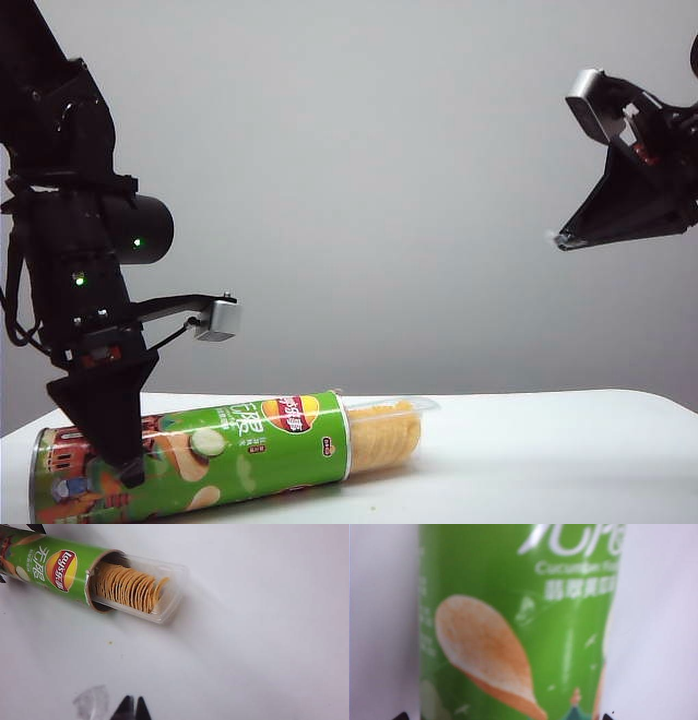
With respect to the fingers, the stacked chips at (x=127, y=586) is located on the left.
With respect to the fingers, the tub at (x=43, y=569) is located on the left.
